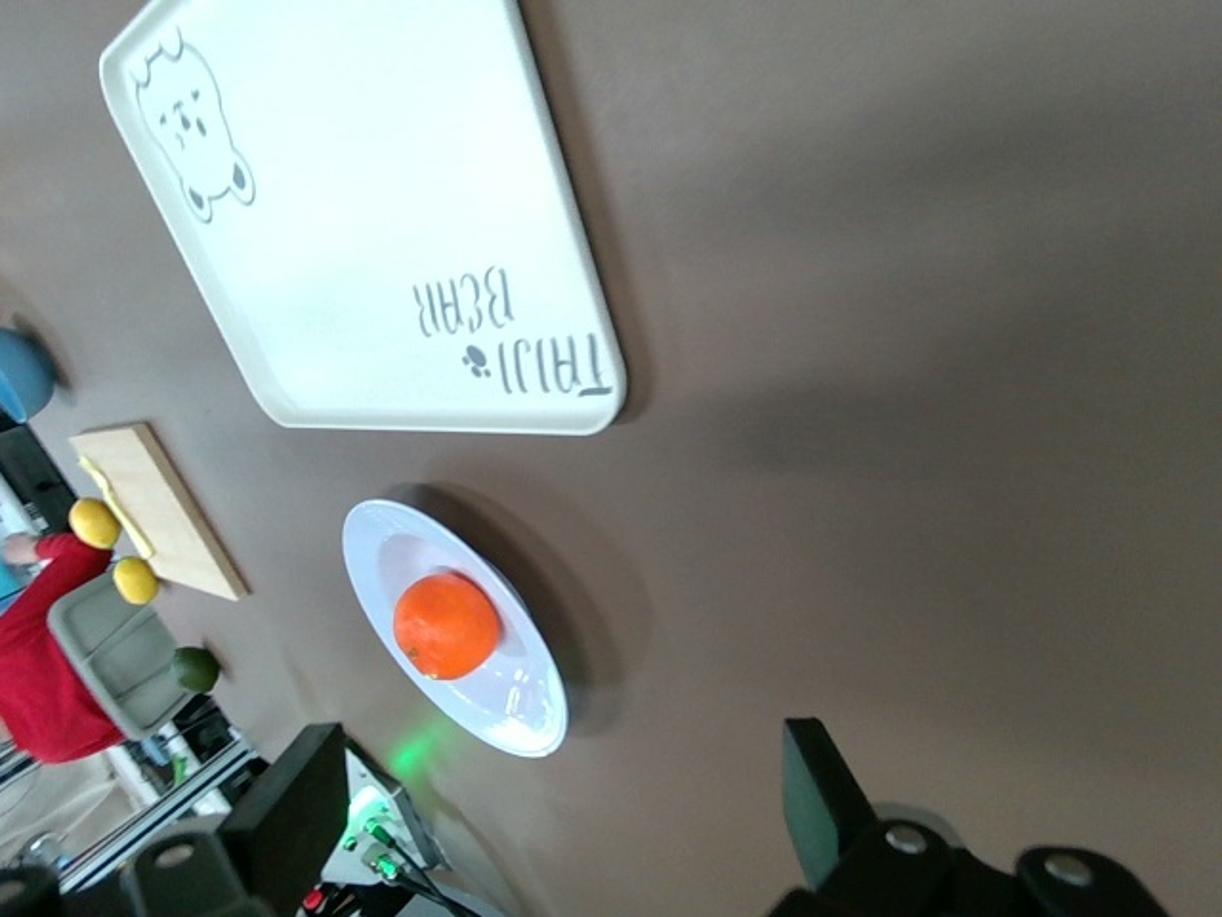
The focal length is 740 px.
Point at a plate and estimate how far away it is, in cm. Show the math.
Location: (510, 705)
Opposite edges: (347, 518), (564, 736)
Span in pixels = √((564 - 347)² + (736 - 518)²) = 308 px
True span ≈ 21.6 cm
Depth = focal length × true span / span in pixels = 740 × 21.6 / 308 = 51.9 cm
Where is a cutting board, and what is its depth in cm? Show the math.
Location: (155, 497)
Opposite edges: (107, 430), (212, 593)
Span in pixels = √((212 - 107)² + (593 - 430)²) = 194 px
True span ≈ 23.9 cm
Depth = focal length × true span / span in pixels = 740 × 23.9 / 194 = 91.2 cm
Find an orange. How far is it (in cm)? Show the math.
Location: (447, 625)
Opposite edges: (408, 588), (482, 662)
Span in pixels = √((482 - 408)² + (662 - 588)²) = 105 px
True span ≈ 7.1 cm
Depth = focal length × true span / span in pixels = 740 × 7.1 / 105 = 50.0 cm
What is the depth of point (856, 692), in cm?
35.4
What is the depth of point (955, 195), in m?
0.23
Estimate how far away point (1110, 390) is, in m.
0.23
